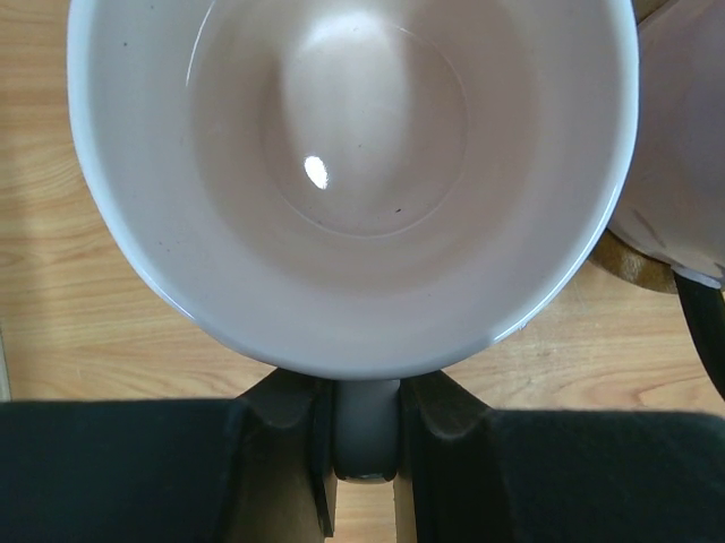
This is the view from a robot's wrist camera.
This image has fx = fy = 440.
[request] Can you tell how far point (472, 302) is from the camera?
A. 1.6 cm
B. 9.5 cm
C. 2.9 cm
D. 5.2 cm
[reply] B
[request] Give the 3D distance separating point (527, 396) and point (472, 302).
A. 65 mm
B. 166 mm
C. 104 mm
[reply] C
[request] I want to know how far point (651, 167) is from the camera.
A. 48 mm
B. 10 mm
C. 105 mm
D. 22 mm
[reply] C
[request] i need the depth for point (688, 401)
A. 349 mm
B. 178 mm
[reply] B
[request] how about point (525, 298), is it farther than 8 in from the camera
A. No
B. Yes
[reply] A
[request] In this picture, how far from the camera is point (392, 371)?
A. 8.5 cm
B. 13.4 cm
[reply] A
